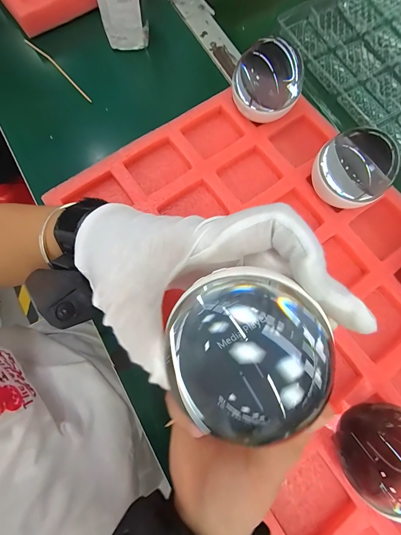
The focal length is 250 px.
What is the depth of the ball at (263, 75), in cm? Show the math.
Opposite edges: (267, 37), (267, 123)
Physical span ≈ 9.6 cm
Span in the image = 123 - 37 = 86 px
Distance = focal length · physical span / span in the image = 250 · 9.6 / 86 = 27.9 cm
